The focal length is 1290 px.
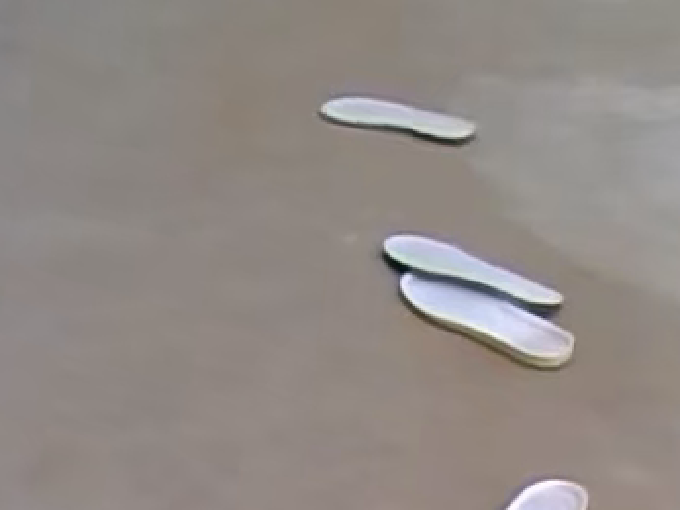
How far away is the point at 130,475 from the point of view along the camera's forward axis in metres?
1.191

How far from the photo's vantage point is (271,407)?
1316 millimetres

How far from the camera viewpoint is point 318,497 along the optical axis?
1.085 m

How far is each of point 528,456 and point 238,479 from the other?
0.264m

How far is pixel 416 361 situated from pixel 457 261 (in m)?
0.183

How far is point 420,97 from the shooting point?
1.931 m

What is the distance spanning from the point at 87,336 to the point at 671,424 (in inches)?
25.46

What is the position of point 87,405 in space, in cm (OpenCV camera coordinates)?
(-26.1, 15.8, 138.6)

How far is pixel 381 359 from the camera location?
1310 millimetres

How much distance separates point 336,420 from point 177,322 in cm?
39.3

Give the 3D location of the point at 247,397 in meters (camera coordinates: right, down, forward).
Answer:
(-0.094, 0.150, 1.367)

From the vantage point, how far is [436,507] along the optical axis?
107.9cm

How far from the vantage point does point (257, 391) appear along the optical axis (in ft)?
4.463

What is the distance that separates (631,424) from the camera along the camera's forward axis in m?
1.164

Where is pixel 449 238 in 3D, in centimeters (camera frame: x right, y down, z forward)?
(12.5, -1.8, 145.8)

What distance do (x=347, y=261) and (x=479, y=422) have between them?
0.375m

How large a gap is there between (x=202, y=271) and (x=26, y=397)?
311 mm

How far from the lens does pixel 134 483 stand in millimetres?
1178
